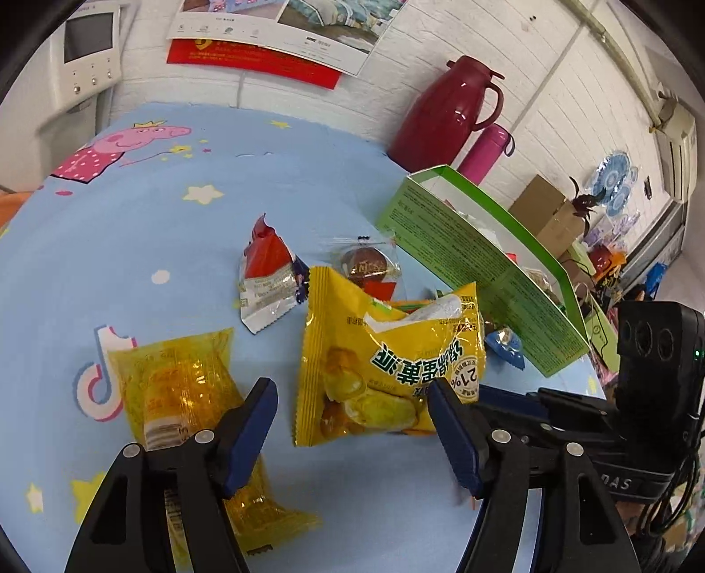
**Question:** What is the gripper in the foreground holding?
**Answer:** Nothing that can be clearly seen

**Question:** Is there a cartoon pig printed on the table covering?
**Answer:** Yes, a pink one

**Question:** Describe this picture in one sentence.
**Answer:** A robot gripper is open over a light blue table scattered with wrapped snacks, with an open green box, a dark red jug and a pink bottle behind them.

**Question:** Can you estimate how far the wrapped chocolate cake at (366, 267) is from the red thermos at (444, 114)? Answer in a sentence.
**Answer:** That's roughly 44.6 centimetres.

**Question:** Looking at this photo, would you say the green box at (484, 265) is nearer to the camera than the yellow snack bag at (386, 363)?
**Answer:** no

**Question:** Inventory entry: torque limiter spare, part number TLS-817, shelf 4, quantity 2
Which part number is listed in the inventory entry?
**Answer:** TLS-817

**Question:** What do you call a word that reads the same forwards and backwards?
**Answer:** It is called a palindrome.

